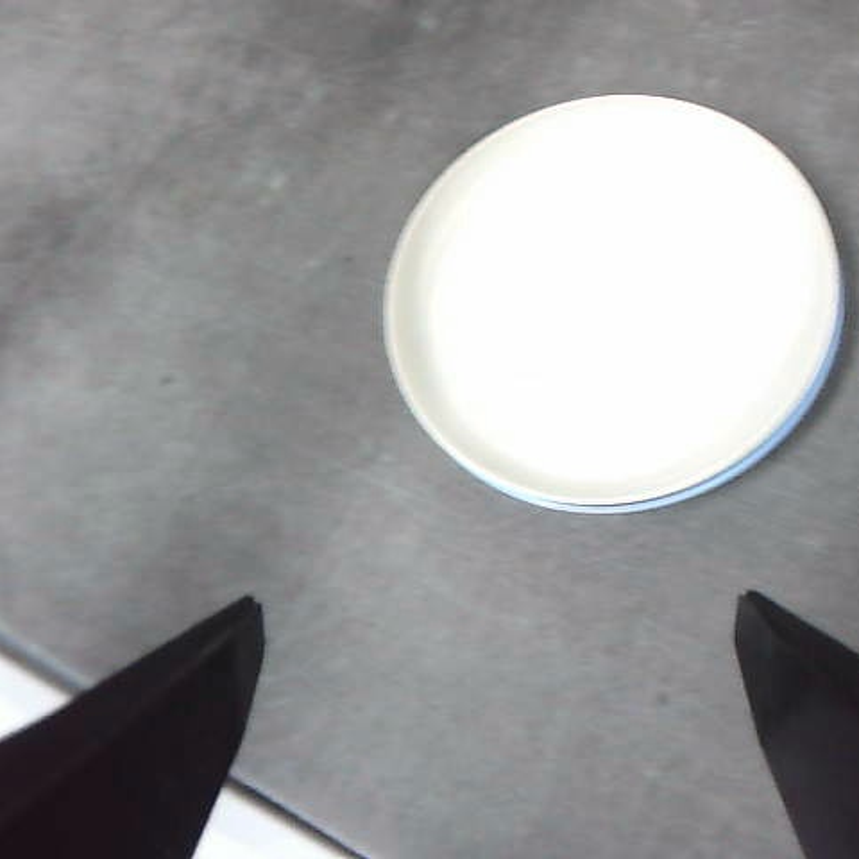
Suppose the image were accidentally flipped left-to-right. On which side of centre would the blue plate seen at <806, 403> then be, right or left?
left
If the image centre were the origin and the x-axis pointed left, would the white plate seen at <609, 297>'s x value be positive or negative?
negative
